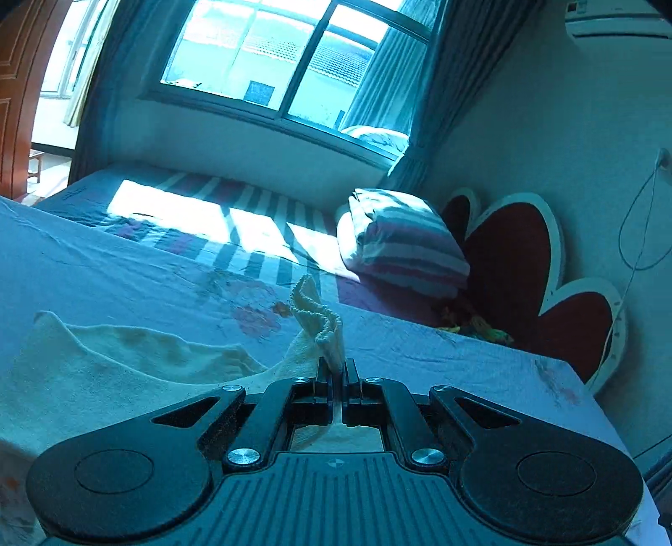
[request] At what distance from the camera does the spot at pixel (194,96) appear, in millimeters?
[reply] 1399 millimeters
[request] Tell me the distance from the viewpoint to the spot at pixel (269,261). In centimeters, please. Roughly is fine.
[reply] 106 centimeters
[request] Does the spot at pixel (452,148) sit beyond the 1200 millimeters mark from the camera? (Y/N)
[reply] Y
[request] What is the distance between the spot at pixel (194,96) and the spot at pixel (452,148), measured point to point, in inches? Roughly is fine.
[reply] 61 inches
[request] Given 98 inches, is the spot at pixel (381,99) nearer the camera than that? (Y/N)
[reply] Y
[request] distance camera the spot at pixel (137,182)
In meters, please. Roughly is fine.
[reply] 1.23 meters
